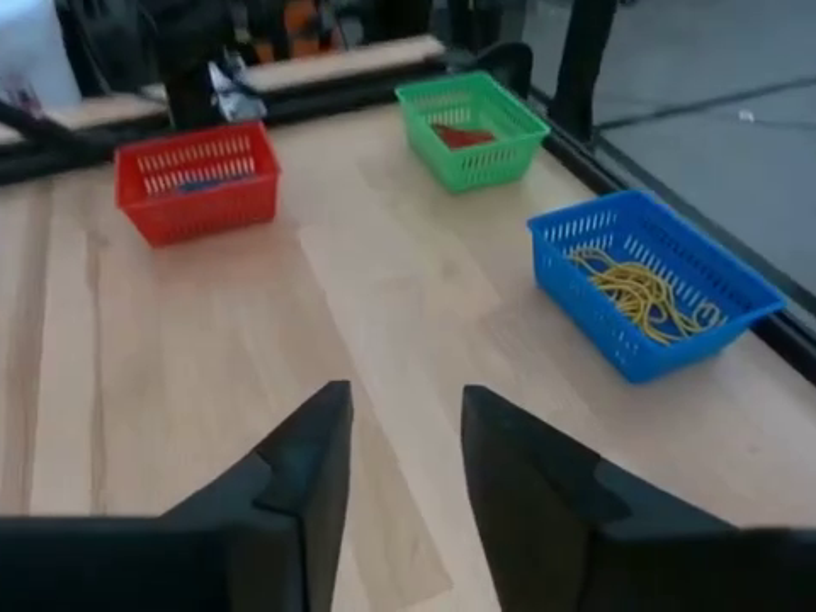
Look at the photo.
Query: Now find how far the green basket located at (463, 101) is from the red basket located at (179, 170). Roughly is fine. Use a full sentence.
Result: The real-world distance between the red basket located at (179, 170) and the green basket located at (463, 101) is approximately 33 centimetres.
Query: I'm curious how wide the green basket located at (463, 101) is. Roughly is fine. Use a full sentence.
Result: The green basket located at (463, 101) is approximately 13 centimetres in width.
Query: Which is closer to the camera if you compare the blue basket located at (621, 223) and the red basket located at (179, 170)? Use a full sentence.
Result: When the blue basket located at (621, 223) and the red basket located at (179, 170) are compared by distance to the camera, the closer is the blue basket.
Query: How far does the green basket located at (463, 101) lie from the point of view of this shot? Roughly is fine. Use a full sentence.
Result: The green basket located at (463, 101) appears at a camera distance of 64 centimetres.
